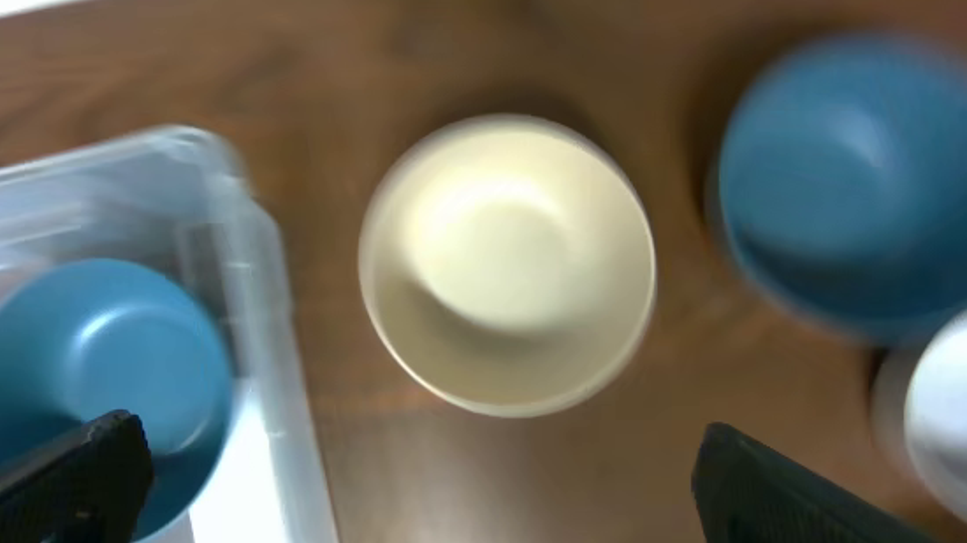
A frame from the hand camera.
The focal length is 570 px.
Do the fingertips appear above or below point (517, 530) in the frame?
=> above
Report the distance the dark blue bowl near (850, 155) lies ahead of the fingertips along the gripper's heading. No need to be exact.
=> approx. 31 cm
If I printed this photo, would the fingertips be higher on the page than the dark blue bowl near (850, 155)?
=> no
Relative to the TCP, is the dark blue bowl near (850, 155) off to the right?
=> yes
